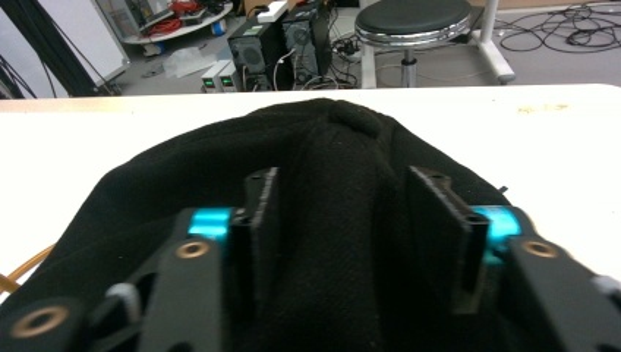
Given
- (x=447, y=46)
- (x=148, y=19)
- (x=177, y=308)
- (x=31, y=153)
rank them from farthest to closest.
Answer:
(x=148, y=19), (x=447, y=46), (x=31, y=153), (x=177, y=308)

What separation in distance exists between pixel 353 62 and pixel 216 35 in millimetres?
1461

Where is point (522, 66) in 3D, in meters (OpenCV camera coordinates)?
(1.007, -0.517, 1.502)

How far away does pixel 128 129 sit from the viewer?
354 millimetres

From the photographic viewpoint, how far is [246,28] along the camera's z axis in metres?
1.482

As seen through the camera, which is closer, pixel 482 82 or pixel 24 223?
pixel 24 223

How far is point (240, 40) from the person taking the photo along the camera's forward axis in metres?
1.425

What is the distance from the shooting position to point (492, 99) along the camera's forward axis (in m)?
0.292

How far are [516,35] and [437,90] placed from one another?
1.870 meters

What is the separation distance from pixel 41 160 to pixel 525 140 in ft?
1.527

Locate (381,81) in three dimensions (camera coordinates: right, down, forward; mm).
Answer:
(358, -473, 1599)

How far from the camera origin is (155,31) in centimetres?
254.8

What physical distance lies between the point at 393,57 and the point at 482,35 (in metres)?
0.448

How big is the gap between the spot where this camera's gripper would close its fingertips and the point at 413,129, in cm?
19.0

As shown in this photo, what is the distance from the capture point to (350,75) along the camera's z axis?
1.717 metres

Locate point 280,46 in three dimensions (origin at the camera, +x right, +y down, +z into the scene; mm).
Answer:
(-145, -631, 1551)

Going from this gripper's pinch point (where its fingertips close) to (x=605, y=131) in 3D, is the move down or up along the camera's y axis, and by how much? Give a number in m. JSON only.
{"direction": "up", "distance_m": 0.041}

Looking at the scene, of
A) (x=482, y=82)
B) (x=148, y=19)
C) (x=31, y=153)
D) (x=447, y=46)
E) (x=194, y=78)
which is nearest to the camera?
(x=31, y=153)

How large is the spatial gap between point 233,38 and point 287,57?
271 mm

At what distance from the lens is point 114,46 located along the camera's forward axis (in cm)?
207.0

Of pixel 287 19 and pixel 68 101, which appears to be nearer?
pixel 68 101

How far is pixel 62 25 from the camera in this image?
1.757 metres

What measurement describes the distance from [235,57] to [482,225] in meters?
1.583

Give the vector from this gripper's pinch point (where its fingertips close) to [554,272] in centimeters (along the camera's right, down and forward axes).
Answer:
(3.7, 1.2, -5.2)

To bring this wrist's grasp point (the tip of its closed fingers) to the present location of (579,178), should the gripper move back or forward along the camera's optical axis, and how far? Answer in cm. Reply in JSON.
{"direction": "forward", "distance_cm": 10.1}

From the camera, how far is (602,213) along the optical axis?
193 mm

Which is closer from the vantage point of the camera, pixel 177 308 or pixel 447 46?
pixel 177 308
